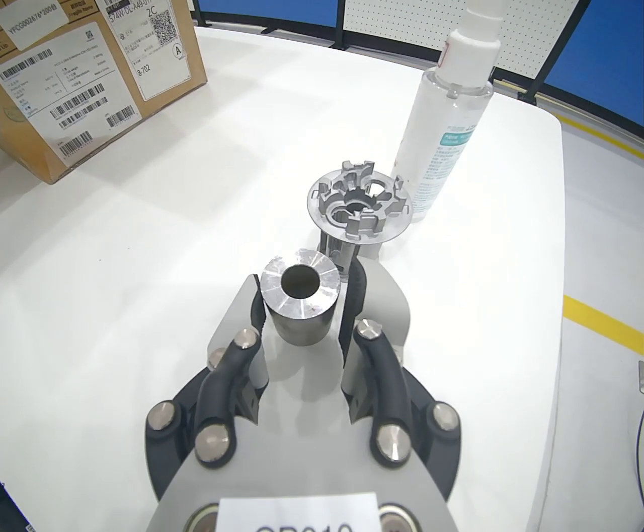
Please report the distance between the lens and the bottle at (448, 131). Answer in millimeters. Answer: About 130 millimeters
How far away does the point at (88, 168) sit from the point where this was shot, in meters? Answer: About 0.227 meters
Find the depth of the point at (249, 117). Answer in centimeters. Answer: About 26.7 centimeters
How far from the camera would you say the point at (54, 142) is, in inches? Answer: About 7.9 inches
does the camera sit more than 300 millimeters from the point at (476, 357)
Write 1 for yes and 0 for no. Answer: 0
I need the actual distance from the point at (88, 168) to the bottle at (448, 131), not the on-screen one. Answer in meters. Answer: About 0.315 meters
